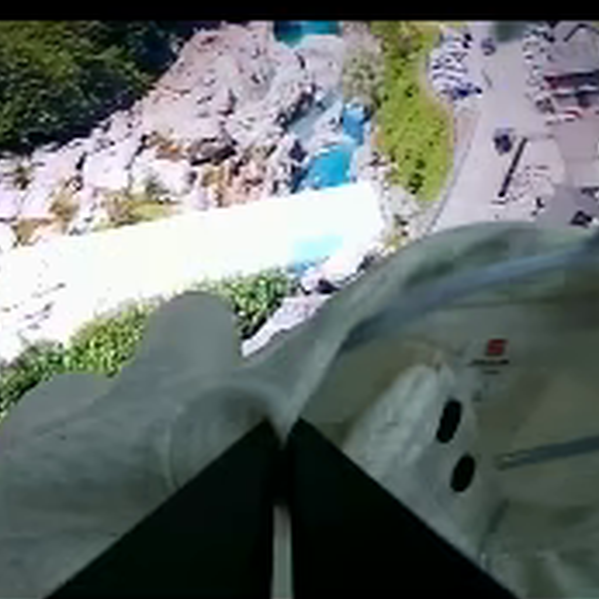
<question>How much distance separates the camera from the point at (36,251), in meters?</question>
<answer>It's 0.55 meters away.</answer>
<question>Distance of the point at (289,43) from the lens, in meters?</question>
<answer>About 0.66 meters.</answer>
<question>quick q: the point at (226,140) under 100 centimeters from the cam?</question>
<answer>Yes</answer>
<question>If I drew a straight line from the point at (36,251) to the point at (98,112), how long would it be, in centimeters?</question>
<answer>12 centimeters</answer>
